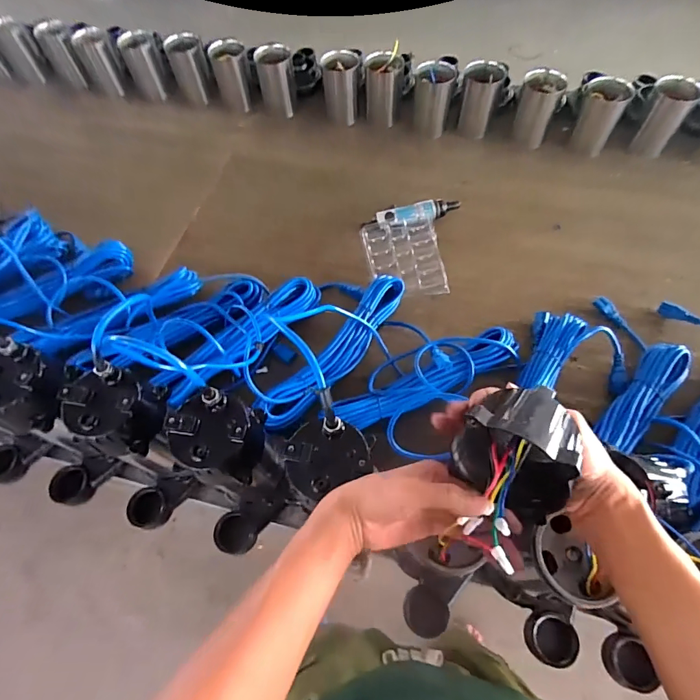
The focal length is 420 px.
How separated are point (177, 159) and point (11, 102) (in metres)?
0.533

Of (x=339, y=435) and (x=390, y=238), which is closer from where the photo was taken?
(x=339, y=435)

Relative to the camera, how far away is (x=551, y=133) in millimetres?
1039

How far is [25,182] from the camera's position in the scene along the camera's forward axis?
1049 mm

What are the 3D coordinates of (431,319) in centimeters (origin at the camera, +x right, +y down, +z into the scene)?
(15.1, -5.6, 77.6)

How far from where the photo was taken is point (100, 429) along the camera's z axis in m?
0.454

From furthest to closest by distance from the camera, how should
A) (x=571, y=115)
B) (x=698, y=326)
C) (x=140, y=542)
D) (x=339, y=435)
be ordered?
(x=140, y=542), (x=571, y=115), (x=698, y=326), (x=339, y=435)

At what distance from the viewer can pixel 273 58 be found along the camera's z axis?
103.4 centimetres

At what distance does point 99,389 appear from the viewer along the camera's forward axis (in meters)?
0.470

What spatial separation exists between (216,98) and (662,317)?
123.3 cm

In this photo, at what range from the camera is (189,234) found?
85.5cm

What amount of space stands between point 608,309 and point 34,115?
1.492 m

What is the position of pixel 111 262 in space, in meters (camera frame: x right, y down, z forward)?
(-0.469, -0.173, 0.824)

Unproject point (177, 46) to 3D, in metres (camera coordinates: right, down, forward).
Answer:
(-0.441, -0.777, 1.072)

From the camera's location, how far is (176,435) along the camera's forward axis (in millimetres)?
431

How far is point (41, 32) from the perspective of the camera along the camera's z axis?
121.5 cm

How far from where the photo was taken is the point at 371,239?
0.825 meters

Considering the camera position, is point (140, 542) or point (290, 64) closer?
point (290, 64)

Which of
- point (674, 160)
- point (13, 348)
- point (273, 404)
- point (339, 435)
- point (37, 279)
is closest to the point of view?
point (339, 435)

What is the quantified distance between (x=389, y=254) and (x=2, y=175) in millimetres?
1006

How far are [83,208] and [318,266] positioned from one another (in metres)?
0.630

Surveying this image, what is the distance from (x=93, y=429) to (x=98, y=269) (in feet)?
1.570

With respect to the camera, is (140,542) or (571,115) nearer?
(571,115)
